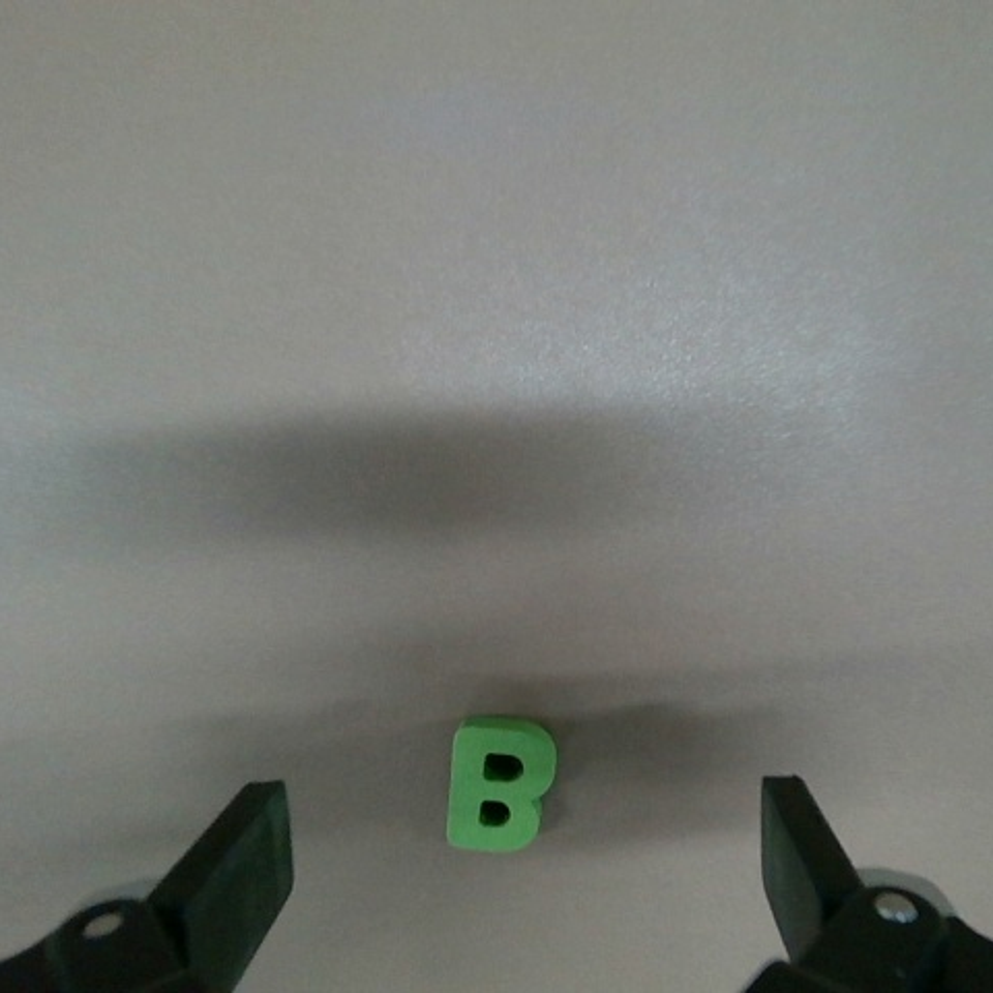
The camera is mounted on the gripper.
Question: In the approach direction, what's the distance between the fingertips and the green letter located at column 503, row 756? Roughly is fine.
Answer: About 3 cm.

